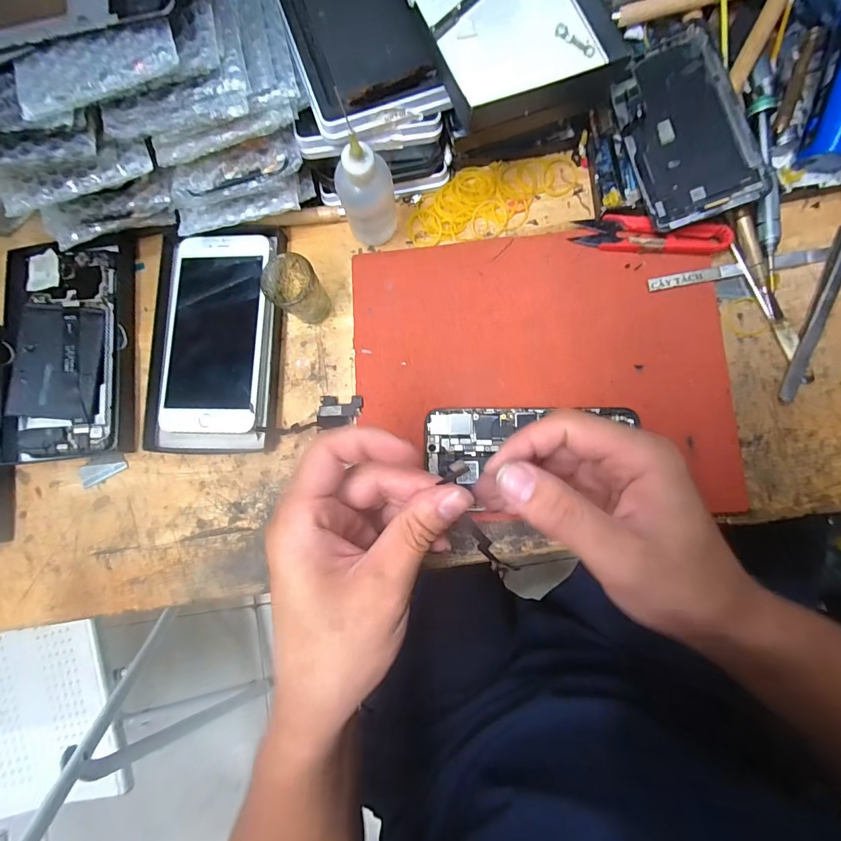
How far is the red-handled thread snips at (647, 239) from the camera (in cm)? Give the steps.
Endpoints: (576, 227), (734, 238)
True size ≈ 11.0 cm
Size in pixels = √((734 - 576)² + (238 - 227)²) = 158 px
Focal length ≈ 410 px
Depth = focal length × true size / size in pixels = 410 × 11.0 / 158 = 28.5 cm
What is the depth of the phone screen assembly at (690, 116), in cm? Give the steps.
Endpoints: (662, 39), (723, 213)
True size ≈ 12.5 cm
Size in pixels = √((723 - 662)² + (213 - 39)²) = 184 px
Depth = focal length × true size / size in pixels = 410 × 12.5 / 184 = 27.9 cm
